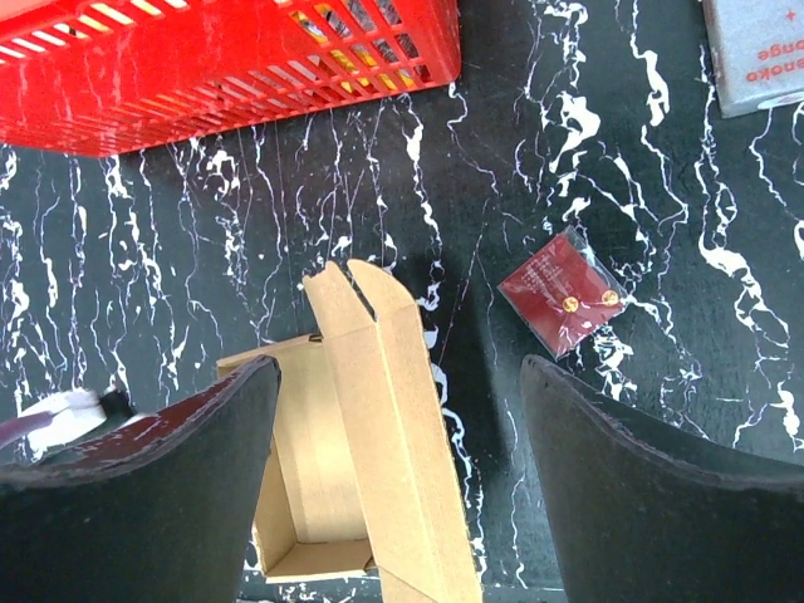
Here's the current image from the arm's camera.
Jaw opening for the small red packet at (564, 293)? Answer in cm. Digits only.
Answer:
6.8
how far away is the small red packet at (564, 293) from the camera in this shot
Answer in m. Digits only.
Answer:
0.357
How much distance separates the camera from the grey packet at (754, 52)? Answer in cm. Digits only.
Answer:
29.7
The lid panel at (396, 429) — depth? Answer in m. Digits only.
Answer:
0.292
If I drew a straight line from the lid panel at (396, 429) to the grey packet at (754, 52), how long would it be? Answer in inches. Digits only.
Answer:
12.4
